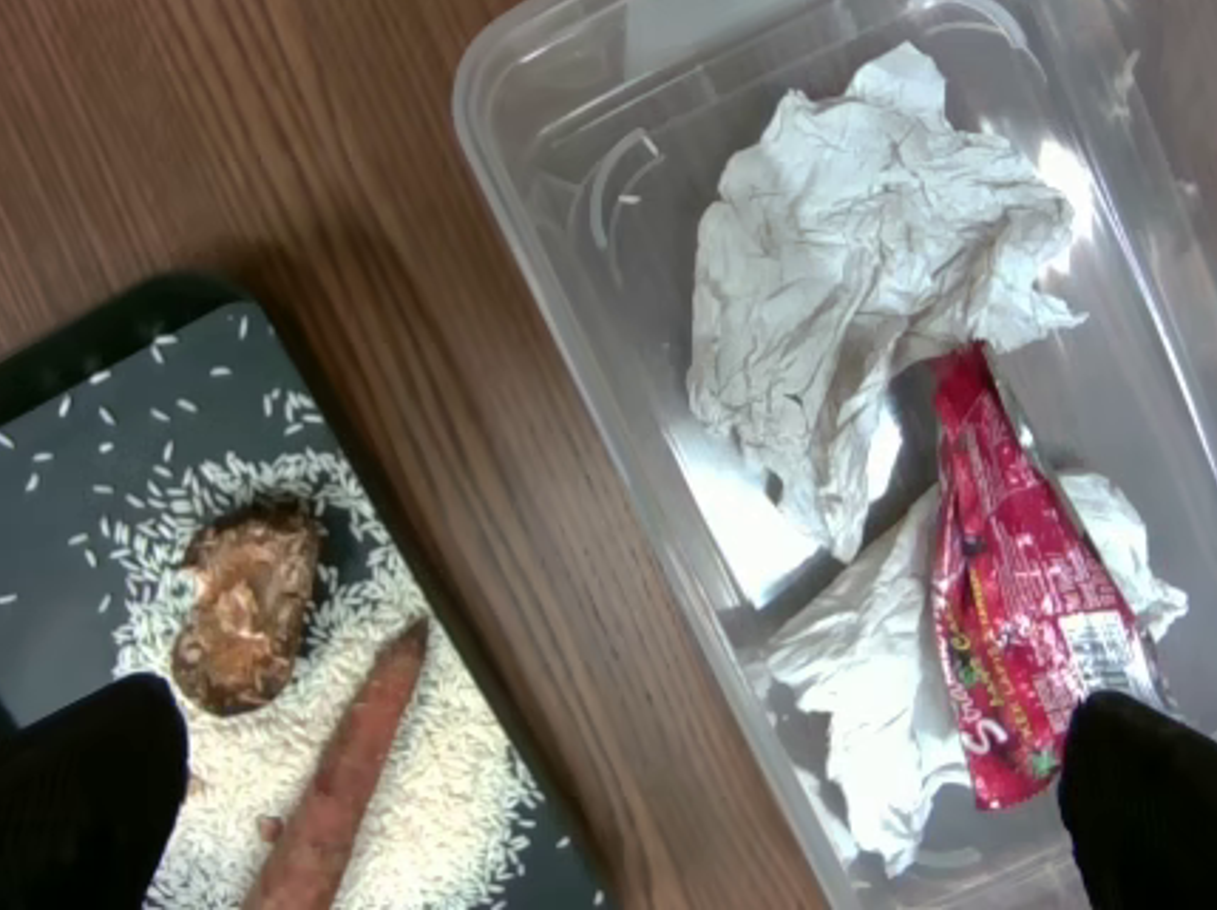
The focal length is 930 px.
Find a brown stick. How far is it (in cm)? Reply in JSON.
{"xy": [313, 854], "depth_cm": 28.7}
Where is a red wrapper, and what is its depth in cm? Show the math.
Location: (1036, 630)
Edges: (932, 591), (1092, 551)
Size in the image = sqrt((1092 - 932)**2 + (591 - 551)**2) = 165 px
Actual size ~ 4.7 cm
Distance from the camera = focal length * actual size / size in the image = 930 * 4.7 / 165 = 26.5 cm
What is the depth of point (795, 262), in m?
0.283
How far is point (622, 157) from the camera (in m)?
0.286
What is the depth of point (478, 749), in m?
0.309
